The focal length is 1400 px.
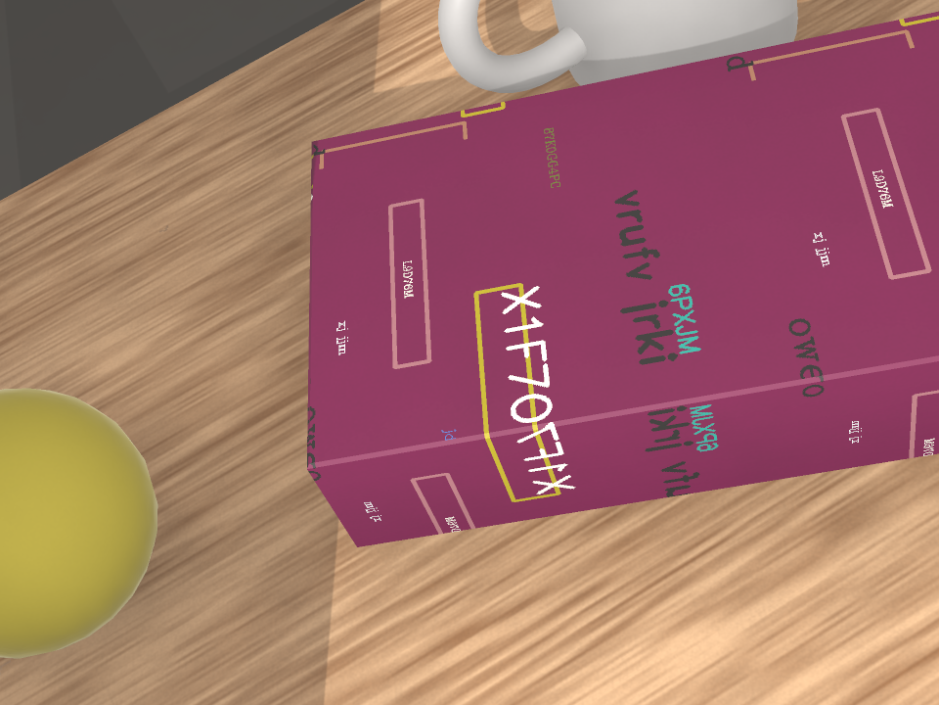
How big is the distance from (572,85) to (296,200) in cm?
8.5

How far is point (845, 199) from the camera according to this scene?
12.01 inches

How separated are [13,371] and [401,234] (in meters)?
0.128

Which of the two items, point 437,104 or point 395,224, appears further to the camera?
point 437,104

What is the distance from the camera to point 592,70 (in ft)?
1.259

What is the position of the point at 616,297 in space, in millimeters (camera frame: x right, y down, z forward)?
(32, -12, 304)

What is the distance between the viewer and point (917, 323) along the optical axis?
0.929 feet

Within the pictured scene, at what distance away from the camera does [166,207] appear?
408 millimetres

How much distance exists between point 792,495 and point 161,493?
15.4cm

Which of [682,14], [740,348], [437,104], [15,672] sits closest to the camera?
[740,348]

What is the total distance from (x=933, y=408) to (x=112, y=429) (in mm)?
180

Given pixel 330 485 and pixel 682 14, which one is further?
pixel 682 14

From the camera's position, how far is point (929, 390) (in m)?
0.286

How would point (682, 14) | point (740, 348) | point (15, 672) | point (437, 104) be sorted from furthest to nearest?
1. point (437, 104)
2. point (682, 14)
3. point (15, 672)
4. point (740, 348)

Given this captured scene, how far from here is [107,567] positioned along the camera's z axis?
0.303m

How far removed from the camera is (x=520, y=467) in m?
0.302

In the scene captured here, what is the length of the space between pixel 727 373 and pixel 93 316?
189 mm

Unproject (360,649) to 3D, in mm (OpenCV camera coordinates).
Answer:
(-24, 67, 313)

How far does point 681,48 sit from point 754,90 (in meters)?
0.040

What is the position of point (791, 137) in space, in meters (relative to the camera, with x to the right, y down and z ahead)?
(0.074, -0.049, 0.318)

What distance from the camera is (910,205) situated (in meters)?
0.300

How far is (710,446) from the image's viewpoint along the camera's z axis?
299mm
